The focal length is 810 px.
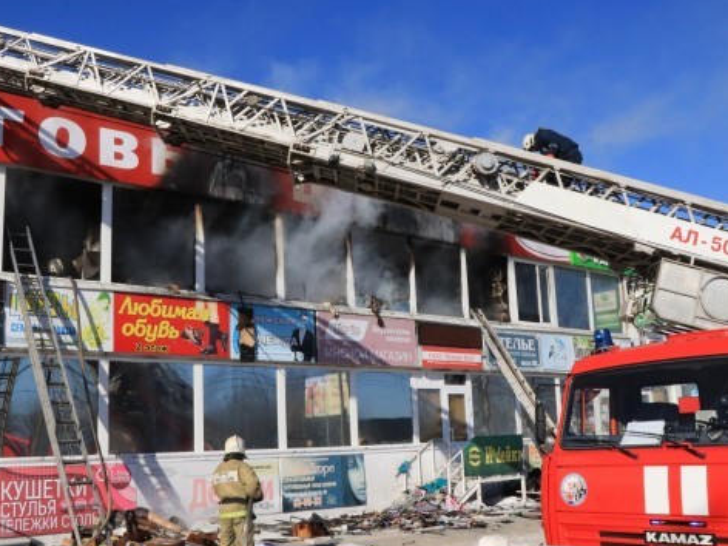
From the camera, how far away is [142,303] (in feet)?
40.8

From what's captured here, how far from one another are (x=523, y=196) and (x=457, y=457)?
7.79 meters

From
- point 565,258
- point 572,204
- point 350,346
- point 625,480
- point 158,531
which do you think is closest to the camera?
point 625,480

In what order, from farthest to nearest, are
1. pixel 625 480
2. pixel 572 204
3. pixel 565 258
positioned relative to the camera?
pixel 565 258 → pixel 572 204 → pixel 625 480

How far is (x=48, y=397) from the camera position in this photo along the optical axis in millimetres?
10754

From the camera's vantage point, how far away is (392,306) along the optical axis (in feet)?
52.3

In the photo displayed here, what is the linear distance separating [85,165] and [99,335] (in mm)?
2664

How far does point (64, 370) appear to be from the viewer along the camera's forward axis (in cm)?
1065

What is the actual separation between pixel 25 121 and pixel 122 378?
4.12m

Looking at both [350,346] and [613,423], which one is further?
[350,346]

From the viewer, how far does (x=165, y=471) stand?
12.2 meters

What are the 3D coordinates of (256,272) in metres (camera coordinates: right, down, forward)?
(-1.89, -0.01, 14.15)

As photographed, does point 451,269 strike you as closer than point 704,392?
No

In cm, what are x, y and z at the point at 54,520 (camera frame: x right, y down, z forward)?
(-431, 345, 1100)

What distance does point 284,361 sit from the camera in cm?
1386

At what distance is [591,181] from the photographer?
9573 millimetres

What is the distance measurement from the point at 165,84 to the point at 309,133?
203 centimetres

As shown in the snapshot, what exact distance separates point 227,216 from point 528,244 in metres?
7.69

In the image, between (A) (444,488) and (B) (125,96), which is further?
(A) (444,488)

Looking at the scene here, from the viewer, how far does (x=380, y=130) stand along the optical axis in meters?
9.98

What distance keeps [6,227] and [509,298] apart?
1082cm

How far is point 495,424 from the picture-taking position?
57.9ft

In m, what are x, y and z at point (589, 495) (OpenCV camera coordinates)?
(1.51, 1.49, 5.43)
